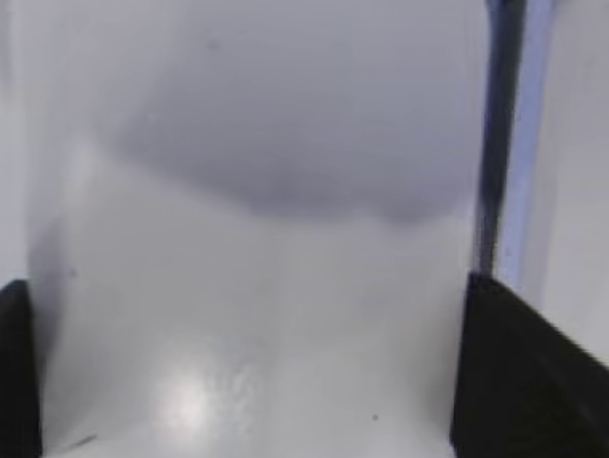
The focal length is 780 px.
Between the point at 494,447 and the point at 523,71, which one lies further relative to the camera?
the point at 523,71

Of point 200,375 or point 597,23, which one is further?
point 597,23

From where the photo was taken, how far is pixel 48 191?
0.100 metres

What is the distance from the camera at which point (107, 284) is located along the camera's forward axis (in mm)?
105

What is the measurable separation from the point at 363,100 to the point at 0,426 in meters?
0.061

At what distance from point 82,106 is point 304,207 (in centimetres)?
3.2

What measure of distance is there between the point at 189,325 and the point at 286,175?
25mm

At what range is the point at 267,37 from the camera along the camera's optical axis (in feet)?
0.317

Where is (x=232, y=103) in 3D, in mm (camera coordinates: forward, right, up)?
(99, -9, 16)

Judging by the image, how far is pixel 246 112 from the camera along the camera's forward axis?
0.325 feet

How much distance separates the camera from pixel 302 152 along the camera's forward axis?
0.101m

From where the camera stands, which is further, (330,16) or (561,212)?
(561,212)

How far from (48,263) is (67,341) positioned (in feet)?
0.038

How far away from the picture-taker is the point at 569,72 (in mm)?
151

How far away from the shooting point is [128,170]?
10.0 centimetres

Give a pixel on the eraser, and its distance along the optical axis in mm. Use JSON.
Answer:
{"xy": [251, 127], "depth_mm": 100}

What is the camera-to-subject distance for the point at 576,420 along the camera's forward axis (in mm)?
86

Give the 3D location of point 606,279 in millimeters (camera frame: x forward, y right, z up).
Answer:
(172, 63, -10)
